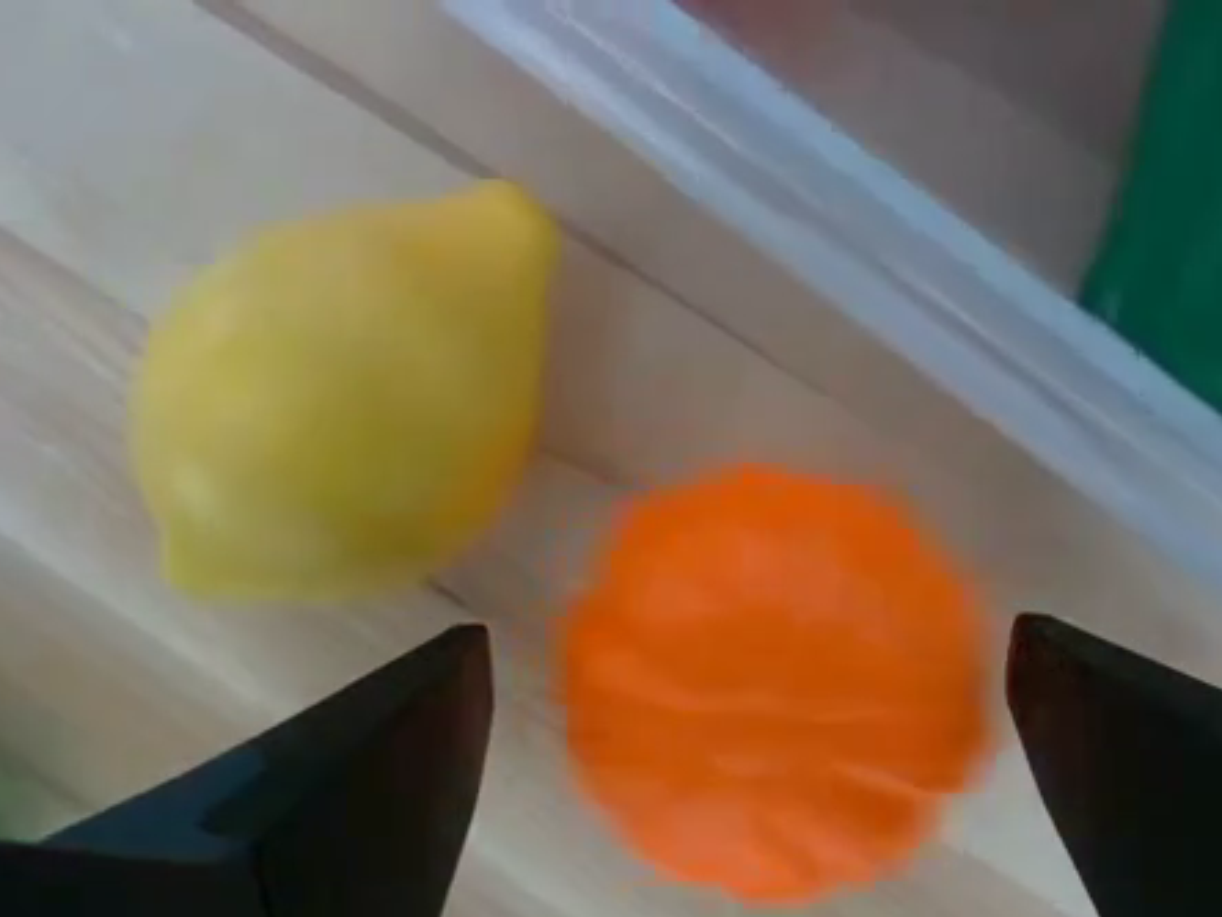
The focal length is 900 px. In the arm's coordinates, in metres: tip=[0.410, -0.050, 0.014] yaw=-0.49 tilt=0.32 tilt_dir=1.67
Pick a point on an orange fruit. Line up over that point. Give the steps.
Orange fruit: pixel (772, 684)
Going straight down, the gripper lands at: (746, 660)
Error right in the picture ≈ 0.004 m
Error up in the picture ≈ 0.002 m
Picture right, in the arm's axes = (cos(yaw), sin(yaw)) = (cos(-0.49), sin(-0.49)) = (0.882, -0.471)
Picture up, in the arm's axes = (-sin(yaw), cos(yaw)) = (0.471, 0.882)
Move = error right × picture right + error up × picture up = 0.004 × (0.882, -0.471) + 0.002 × (0.471, 0.882) = (0.004, 0.000) m
Target = tip + move = (0.410, -0.050) + (0.004, 0.000) = (0.414, -0.050) m
Length of the move = √(0.004² + 0.000²) = 0.004 m
Lined up already (within 0.02 m)? 0.004 < 0.02, so yes
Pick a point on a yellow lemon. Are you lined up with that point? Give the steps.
Yellow lemon: pixel (337, 386)
Going straight down, the gripper lands at: (746, 660)
Error right in the picture ≈ -0.039 m
Error up in the picture ≈ 0.033 m
Picture right, in the arm's axes = (cos(yaw), sin(yaw)) = (cos(-0.49), sin(-0.49)) = (0.882, -0.471)
Picture up, in the arm's axes = (-sin(yaw), cos(yaw)) = (0.471, 0.882)
Move = error right × picture right + error up × picture up = -0.039 × (0.882, -0.471) + 0.033 × (0.471, 0.882) = (-0.019, 0.047) m
Target = tip + move = (0.410, -0.050) + (-0.019, 0.047) = (0.391, -0.003) m
Length of the move = √((-0.019)² + 0.047²) = 0.051 m
Lined up (within 0.02 m)? 0.051 ≥ 0.02, so no
